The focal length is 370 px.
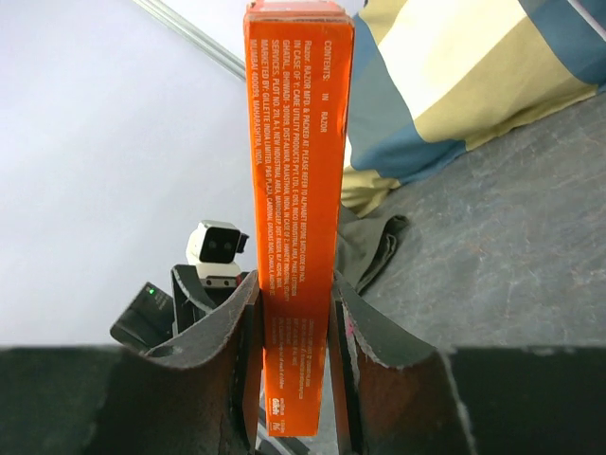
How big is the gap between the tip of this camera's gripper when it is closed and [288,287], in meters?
0.029

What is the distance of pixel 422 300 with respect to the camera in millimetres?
484

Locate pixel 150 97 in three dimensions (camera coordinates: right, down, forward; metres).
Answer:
(-0.368, -0.318, 0.892)

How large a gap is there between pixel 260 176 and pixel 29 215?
0.848 meters

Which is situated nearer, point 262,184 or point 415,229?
point 262,184

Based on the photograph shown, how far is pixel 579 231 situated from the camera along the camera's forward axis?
0.338 metres

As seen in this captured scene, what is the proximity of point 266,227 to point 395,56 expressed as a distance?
552mm

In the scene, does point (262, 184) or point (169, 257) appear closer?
point (262, 184)

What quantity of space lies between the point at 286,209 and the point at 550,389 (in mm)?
79

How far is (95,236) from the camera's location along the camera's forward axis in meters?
0.789

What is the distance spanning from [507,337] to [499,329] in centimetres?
1.4

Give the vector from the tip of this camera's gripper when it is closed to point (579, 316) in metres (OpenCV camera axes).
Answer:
(0.227, 0.050, 0.148)

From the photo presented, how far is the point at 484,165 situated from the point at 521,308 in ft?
0.833

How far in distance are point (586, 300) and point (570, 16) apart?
0.295 m

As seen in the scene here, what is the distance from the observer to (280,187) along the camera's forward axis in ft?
0.328

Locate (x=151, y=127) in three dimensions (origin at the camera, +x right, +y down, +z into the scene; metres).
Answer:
(-0.358, -0.241, 0.881)

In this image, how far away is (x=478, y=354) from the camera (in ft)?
0.110

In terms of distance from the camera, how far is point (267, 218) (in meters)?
0.106

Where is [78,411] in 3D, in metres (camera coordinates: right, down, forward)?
(-0.019, 0.015, 0.030)

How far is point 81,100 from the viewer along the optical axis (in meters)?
0.831

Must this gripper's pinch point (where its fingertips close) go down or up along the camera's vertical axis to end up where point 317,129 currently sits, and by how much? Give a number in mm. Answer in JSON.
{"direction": "up", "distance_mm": 45}

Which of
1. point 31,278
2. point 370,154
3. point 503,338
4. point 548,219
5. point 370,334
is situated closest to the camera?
point 370,334

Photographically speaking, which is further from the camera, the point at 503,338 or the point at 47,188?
the point at 47,188

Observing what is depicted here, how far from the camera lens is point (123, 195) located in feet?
2.714

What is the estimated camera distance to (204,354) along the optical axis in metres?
0.071

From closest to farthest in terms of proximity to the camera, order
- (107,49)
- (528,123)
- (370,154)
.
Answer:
(528,123) < (370,154) < (107,49)

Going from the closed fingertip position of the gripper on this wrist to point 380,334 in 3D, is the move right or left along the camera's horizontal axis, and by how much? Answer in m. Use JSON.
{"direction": "right", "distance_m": 0.020}
